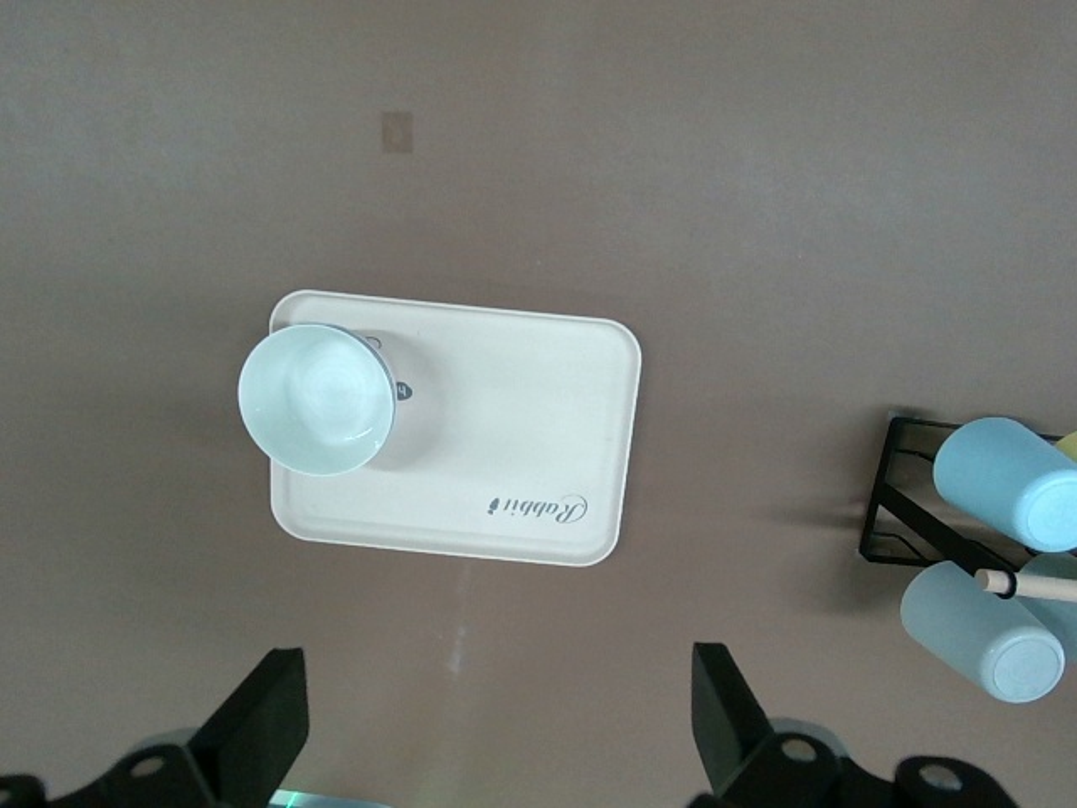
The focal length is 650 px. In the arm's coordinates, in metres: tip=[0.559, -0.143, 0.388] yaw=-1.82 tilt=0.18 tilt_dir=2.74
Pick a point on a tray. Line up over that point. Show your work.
Tray: pixel (524, 431)
Where the gripper would land: (544, 362)
Offset right in the image ≈ -0.018 m
Offset up in the image ≈ -0.059 m
Image right, in the arm's axes = (cos(yaw), sin(yaw)) = (cos(-1.82), sin(-1.82)) = (-0.247, -0.969)
Image up, in the arm's axes = (-sin(yaw), cos(yaw)) = (0.969, -0.247)
Move = offset right × image right + offset up × image up = -0.018 × (-0.247, -0.969) + (-0.059) × (0.969, -0.247) = (-0.053, 0.032) m
Goal = tip + move = (0.559, -0.143) + (-0.053, 0.032) = (0.506, -0.111) m
Distance to move = √((-0.053)² + 0.032²) = 0.062 m
Lined up to begin with (within 0.02 m)? 0.062 ≥ 0.02, so no
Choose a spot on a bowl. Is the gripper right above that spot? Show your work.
Bowl: pixel (322, 401)
Where the gripper would land: (544, 362)
Offset right in the image ≈ -0.183 m
Offset up in the image ≈ -0.026 m
Image right, in the arm's axes = (cos(yaw), sin(yaw)) = (cos(-1.82), sin(-1.82)) = (-0.247, -0.969)
Image up, in the arm's axes = (-sin(yaw), cos(yaw)) = (0.969, -0.247)
Move = offset right × image right + offset up × image up = -0.183 × (-0.247, -0.969) + (-0.026) × (0.969, -0.247) = (0.020, 0.184) m
Goal = tip + move = (0.559, -0.143) + (0.020, 0.184) = (0.579, 0.041) m
Distance to move = √(0.020² + 0.184²) = 0.185 m
Lined up (within 0.02 m)? 0.185 ≥ 0.02, so no
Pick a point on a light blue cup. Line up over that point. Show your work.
Light blue cup: pixel (1008, 485)
Where the gripper would land: (544, 362)
Offset right in the image ≈ 0.304 m
Offset up in the image ≈ -0.058 m
Image right, in the arm's axes = (cos(yaw), sin(yaw)) = (cos(-1.82), sin(-1.82)) = (-0.247, -0.969)
Image up, in the arm's axes = (-sin(yaw), cos(yaw)) = (0.969, -0.247)
Move = offset right × image right + offset up × image up = 0.304 × (-0.247, -0.969) + (-0.058) × (0.969, -0.247) = (-0.131, -0.280) m
Goal = tip + move = (0.559, -0.143) + (-0.131, -0.280) = (0.428, -0.423) m
Distance to move = √((-0.131)² + (-0.280)²) = 0.309 m
Lined up to begin with (within 0.02 m)? 0.309 ≥ 0.02, so no
